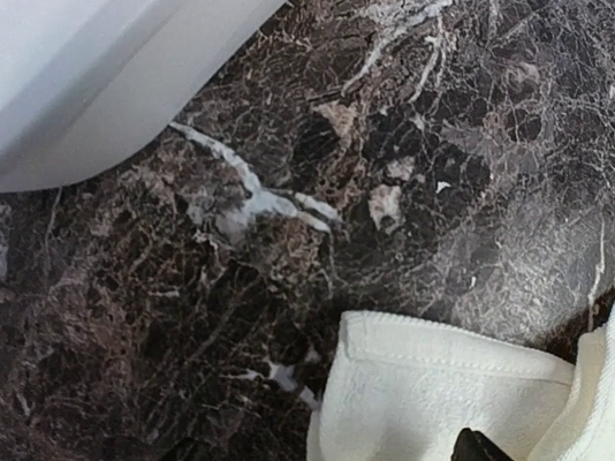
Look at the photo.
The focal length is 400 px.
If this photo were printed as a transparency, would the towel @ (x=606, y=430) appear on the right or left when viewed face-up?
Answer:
Right
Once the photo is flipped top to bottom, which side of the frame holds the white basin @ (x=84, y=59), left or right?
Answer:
Left
